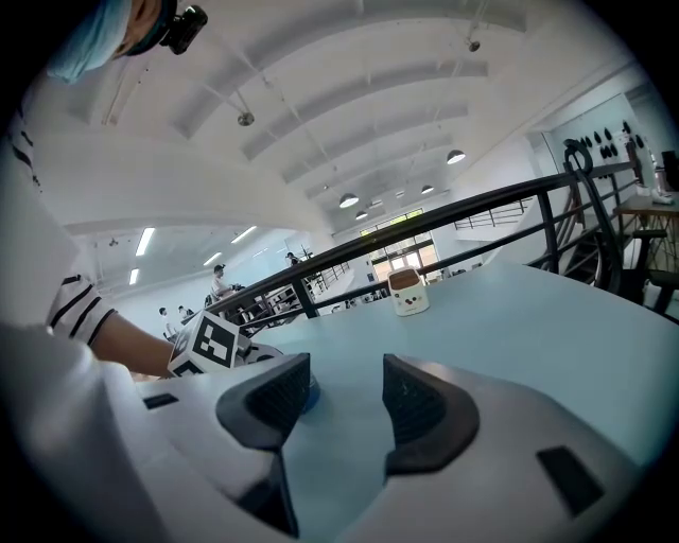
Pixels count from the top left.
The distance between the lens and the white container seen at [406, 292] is 42 centimeters.
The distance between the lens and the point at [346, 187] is 526 centimeters.
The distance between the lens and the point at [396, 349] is 32 centimeters.
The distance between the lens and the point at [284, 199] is 422 centimeters.
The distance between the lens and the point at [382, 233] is 66 centimeters.
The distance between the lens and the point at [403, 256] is 679 centimeters.
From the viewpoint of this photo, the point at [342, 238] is 642 centimeters away.
